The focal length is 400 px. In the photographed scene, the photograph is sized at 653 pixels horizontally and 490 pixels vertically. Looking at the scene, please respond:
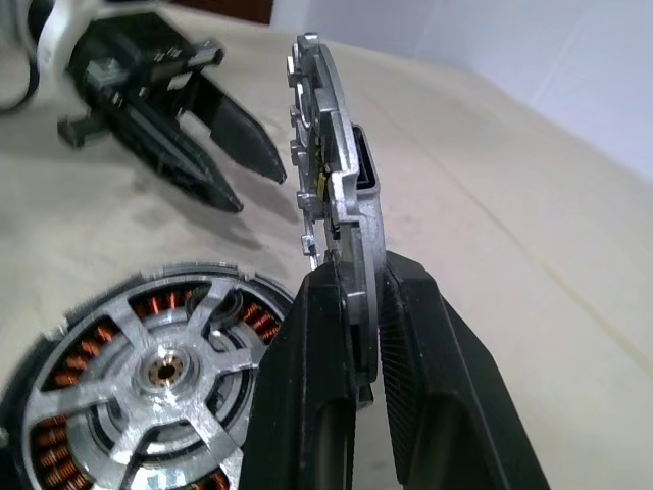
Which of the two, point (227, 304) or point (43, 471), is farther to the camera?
point (227, 304)

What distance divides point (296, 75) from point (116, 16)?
132 millimetres

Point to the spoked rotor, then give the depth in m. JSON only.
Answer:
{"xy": [162, 373], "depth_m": 0.141}

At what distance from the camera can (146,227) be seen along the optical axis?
0.229m

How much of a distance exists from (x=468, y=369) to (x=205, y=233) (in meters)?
0.196

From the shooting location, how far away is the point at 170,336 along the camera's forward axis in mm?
148

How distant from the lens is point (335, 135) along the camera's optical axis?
87 millimetres

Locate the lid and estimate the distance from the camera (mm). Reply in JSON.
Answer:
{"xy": [333, 168], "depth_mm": 89}

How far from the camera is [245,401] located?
5.55 inches

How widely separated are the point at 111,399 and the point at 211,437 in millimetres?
36

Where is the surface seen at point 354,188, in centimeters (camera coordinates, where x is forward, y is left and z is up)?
(8.1, -0.7, 1.1)

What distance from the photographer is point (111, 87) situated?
18.6 centimetres

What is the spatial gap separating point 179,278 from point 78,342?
1.66 inches

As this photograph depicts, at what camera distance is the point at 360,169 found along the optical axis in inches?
3.42

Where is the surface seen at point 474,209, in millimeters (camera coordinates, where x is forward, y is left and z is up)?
(354, -135, 31)

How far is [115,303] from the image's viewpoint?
15.2 cm

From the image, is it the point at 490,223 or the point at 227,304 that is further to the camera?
the point at 490,223

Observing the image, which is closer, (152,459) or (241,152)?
(152,459)

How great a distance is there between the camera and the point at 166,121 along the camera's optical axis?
7.43 inches
